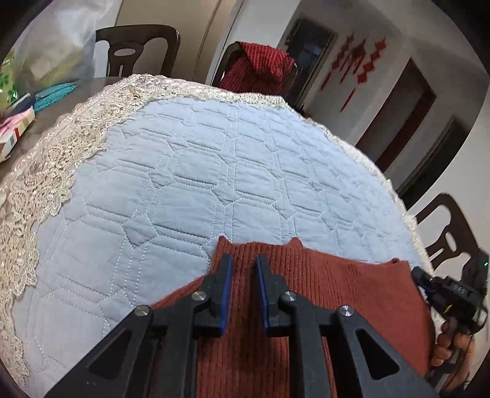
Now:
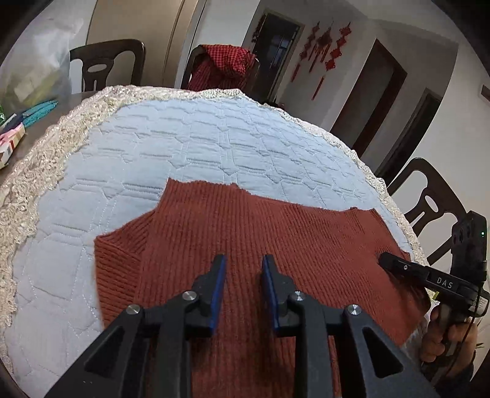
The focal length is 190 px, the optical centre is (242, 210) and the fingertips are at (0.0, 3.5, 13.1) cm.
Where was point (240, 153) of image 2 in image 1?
[294, 186]
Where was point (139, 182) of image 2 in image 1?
[175, 225]
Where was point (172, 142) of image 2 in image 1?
[215, 161]
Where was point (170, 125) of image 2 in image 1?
[210, 135]
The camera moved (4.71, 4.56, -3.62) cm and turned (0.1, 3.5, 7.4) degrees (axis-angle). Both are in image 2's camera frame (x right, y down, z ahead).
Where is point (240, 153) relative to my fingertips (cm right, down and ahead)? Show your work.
Same point in image 1: (294, 186)
Lens distortion: small
Corrected for the turn = (294, 186) rotated by (-0.1, -3.5, -7.4) degrees = (278, 181)
Parallax in x = 278 - 240 = 38 px
Pixels from centre = 278 - 242 = 36 px
Depth = (focal length * move right - pixels from centre * move ahead) / parallax = (190 * 4.71 - 36 * (-3.62)) / 38 = (894.9 - (-130.32)) / 38 = 1025.22 / 38 = 27.0 cm
Right of the camera ~ -0.3 cm
Down from the camera ~ -8.5 cm
From the fingertips = (right, down, depth) - fingertips = (-0.3, -8.5, 27.0) - (0.0, 3.5, 13.1) = (-0.3, -12.0, 13.9) cm
Is that point where the fingertips would close? no
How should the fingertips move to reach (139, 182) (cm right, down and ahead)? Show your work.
Same point in image 1: (175, 225)
Lens distortion: too large to triangulate
Estimated depth ~ 16.8 cm
Right of the camera ~ -10.3 cm
Down from the camera ~ -2.8 cm
From the fingertips = (right, down, depth) - fingertips = (-10.3, -2.8, 16.8) - (0.0, 3.5, 13.1) = (-10.3, -6.3, 3.7) cm
Is that point where the fingertips would close? no
